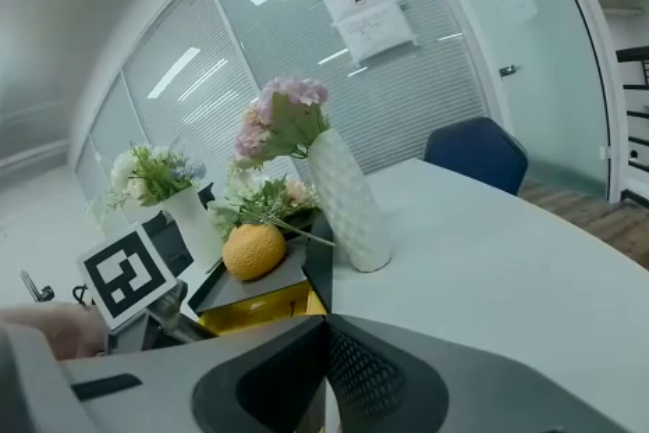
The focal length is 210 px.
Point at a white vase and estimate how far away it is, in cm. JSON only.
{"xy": [341, 184], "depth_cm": 25.6}
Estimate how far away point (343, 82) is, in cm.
95.9
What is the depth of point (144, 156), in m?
0.284
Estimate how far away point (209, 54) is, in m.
1.029
